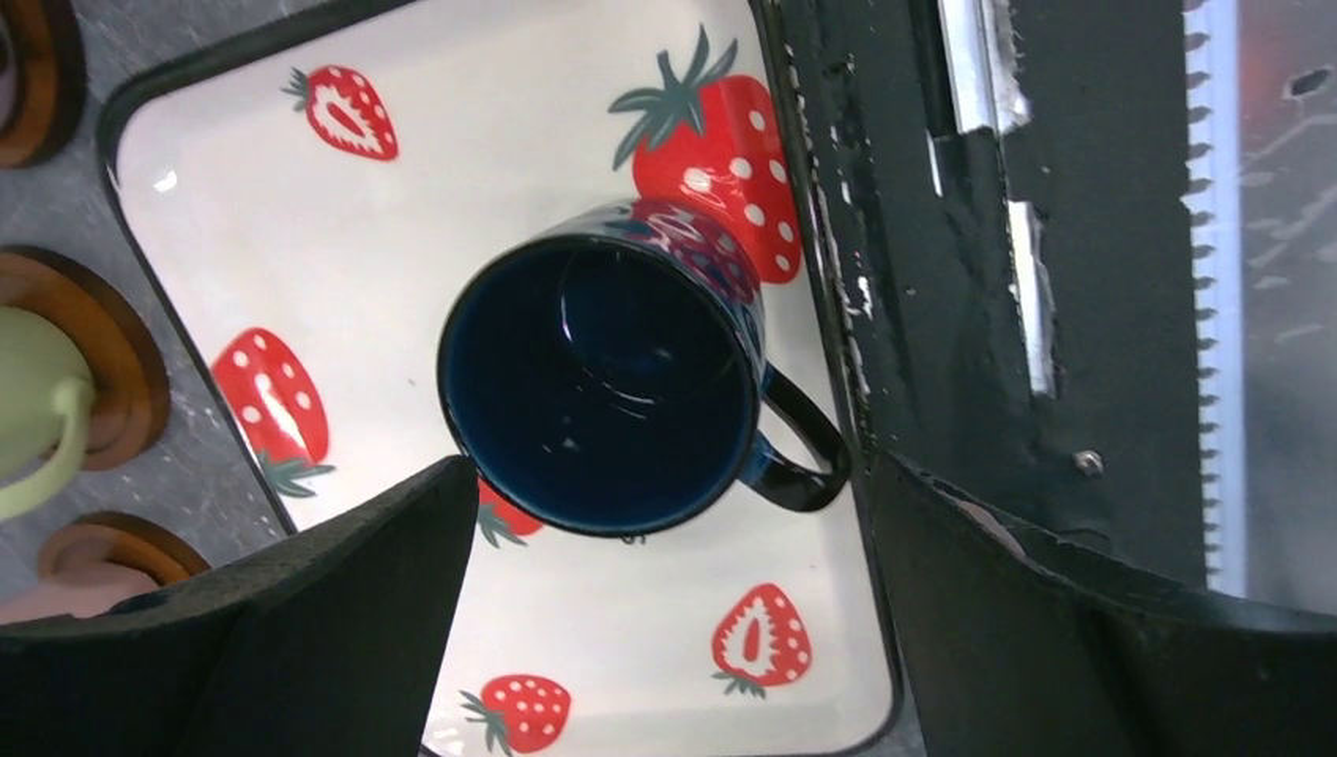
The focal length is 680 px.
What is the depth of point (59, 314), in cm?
30.0
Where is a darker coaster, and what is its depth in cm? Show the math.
Position in the image: (52, 287)
Endpoints: (40, 249), (142, 450)
Size in the image = sqrt((142 - 40)**2 + (450 - 249)**2) = 225 px
Actual size ~ 9.7 cm
Depth = focal length * actual size / size in the image = 680 * 9.7 / 225 = 29.3 cm
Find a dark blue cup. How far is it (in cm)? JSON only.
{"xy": [606, 374], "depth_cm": 25.9}
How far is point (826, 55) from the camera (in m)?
0.219
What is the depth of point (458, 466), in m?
0.134
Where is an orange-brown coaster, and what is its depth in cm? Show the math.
Position in the image: (114, 536)
Endpoints: (45, 542), (196, 552)
Size in the image = sqrt((196 - 45)**2 + (552 - 542)**2) = 151 px
Actual size ~ 8.2 cm
Depth = focal length * actual size / size in the image = 680 * 8.2 / 151 = 36.9 cm
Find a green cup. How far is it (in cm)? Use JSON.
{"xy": [48, 393], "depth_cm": 28.6}
